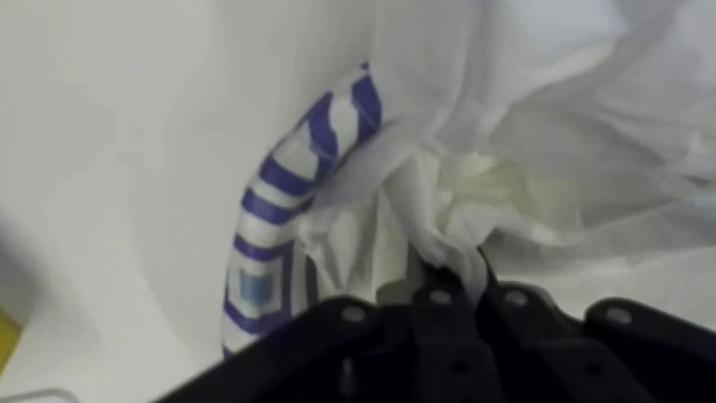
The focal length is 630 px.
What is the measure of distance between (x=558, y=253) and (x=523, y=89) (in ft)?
0.139

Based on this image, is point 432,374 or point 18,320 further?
point 18,320

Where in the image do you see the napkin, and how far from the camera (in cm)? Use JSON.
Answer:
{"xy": [569, 141], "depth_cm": 15.5}

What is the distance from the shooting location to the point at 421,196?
14.9 centimetres

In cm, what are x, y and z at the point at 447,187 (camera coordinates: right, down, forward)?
(2.1, -0.4, 15.3)

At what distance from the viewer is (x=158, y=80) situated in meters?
0.149

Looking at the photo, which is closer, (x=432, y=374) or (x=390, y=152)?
(x=432, y=374)

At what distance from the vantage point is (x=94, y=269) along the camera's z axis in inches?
6.90

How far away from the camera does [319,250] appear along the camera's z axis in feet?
0.541

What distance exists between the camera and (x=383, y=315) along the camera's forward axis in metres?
0.122

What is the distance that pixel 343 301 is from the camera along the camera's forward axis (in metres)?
0.123

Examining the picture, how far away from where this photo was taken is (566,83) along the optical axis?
15.0 centimetres

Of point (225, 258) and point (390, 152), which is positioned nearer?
point (390, 152)

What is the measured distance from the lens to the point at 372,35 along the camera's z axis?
147 mm

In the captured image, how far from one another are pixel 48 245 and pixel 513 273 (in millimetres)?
127

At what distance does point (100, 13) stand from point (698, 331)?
14.1 centimetres

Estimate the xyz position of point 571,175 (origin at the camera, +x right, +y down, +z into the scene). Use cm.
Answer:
(5.2, -0.7, 15.7)
